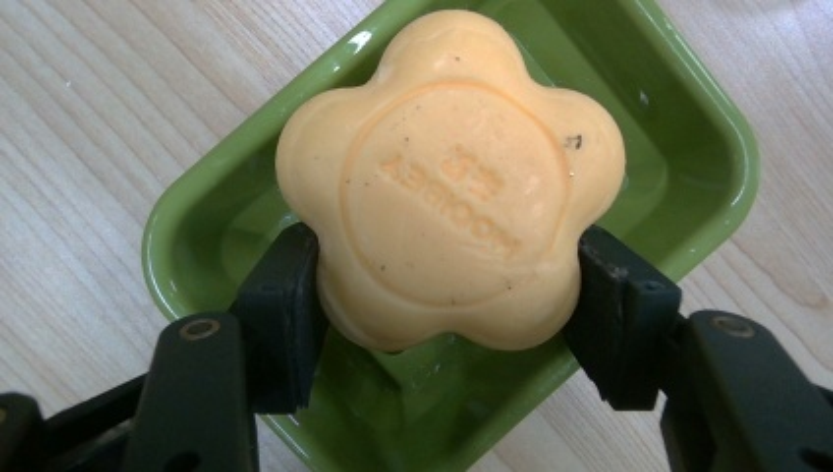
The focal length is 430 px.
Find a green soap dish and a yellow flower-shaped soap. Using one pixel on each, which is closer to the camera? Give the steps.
Green soap dish: at (415, 408), depth ≈ 11.3 cm
Yellow flower-shaped soap: at (452, 162), depth ≈ 6.6 cm
Compare the depths: 6.6 < 11.3
Answer: yellow flower-shaped soap
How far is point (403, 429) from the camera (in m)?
0.11
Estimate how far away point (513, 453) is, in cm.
13.4
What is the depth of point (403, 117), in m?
0.07
